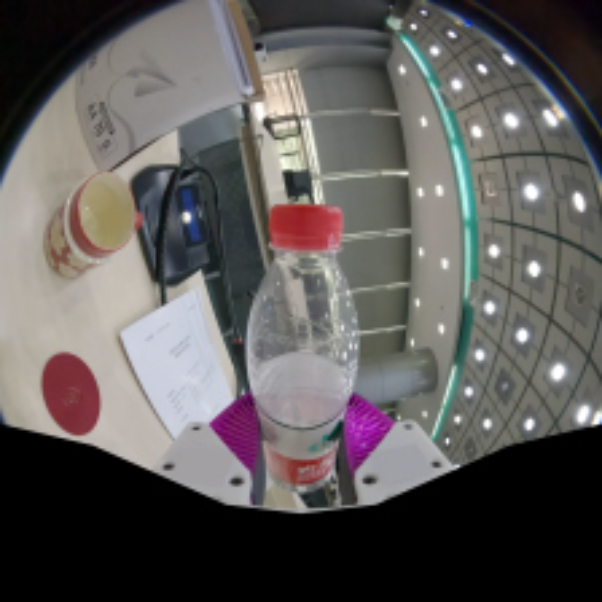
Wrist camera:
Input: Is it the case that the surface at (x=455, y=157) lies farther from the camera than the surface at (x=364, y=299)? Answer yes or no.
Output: no
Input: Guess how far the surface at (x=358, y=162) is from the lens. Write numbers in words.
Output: three hundred ninety-eight centimetres
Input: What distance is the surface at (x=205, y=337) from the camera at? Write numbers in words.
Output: forty-three centimetres
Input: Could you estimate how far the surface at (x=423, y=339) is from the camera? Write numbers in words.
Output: four hundred eighty-one centimetres
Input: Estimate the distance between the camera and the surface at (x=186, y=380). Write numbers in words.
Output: thirty-five centimetres
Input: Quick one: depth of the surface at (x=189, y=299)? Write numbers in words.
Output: thirty-eight centimetres
